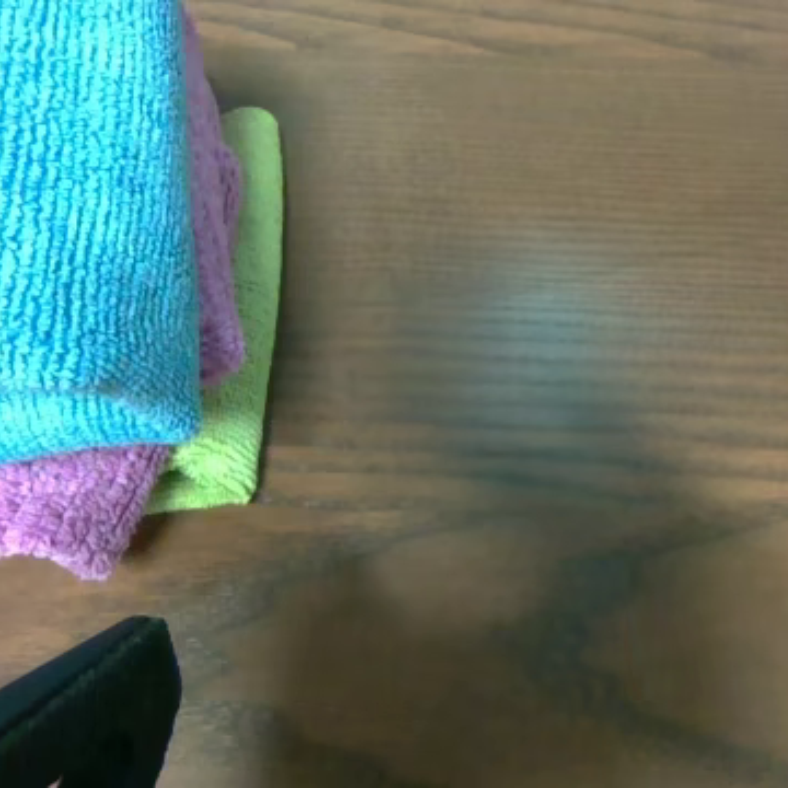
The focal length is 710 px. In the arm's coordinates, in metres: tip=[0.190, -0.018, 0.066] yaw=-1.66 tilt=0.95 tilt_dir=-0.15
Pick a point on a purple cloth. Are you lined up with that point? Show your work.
Purple cloth: at (53, 506)
Spot straight below the gripper: (454, 701)
Gap right in the picture ≈ -0.083 m
Gap up in the picture ≈ 0.031 m
Picture right, in the arm's axes = (cos(yaw), sin(yaw)) = (cos(-1.66), sin(-1.66)) = (-0.089, -0.996)
Picture up, in the arm's axes = (-sin(yaw), cos(yaw)) = (0.996, -0.089)
Move = gap right · picture right + gap up · picture up = -0.083 · (-0.089, -0.996) + 0.031 · (0.996, -0.089) = (0.038, 0.080) m
Target = tip + move = (0.190, -0.018) + (0.038, 0.080) = (0.228, 0.062) m
Distance to move = √(0.038² + 0.080²) = 0.089 m
Lined up (within 0.02 m)? 0.089 ≥ 0.02, so no
